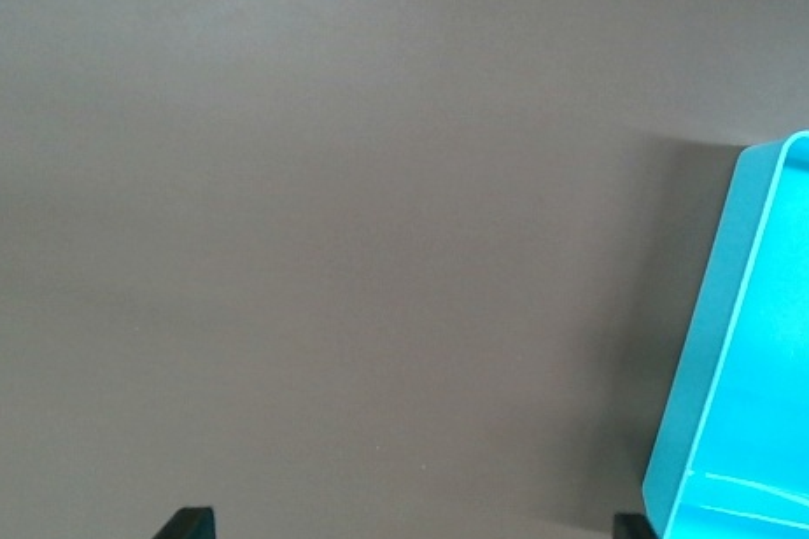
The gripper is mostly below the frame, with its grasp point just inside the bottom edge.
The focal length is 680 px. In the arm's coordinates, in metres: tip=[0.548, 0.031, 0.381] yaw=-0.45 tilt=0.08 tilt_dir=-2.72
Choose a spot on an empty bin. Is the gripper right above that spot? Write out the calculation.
Empty bin: pixel (697, 366)
Where the gripper would land: (471, 270)
Error right in the image: about 0.168 m
Error up in the image: about -0.063 m
Image right, in the arm's axes = (cos(yaw), sin(yaw)) = (cos(-0.45), sin(-0.45)) = (0.900, -0.435)
Image up, in the arm's axes = (-sin(yaw), cos(yaw)) = (0.435, 0.900)
Move = error right * image right + error up * image up = 0.168 * (0.900, -0.435) + (-0.063) * (0.435, 0.900) = (0.124, -0.130) m
Target = tip + move = (0.548, 0.031) + (0.124, -0.130) = (0.672, -0.099) m
Length of the move = sqrt(0.124^2 + (-0.130)^2) = 0.180 m
Lined up (within 0.02 m)? 0.180 >= 0.02, so no
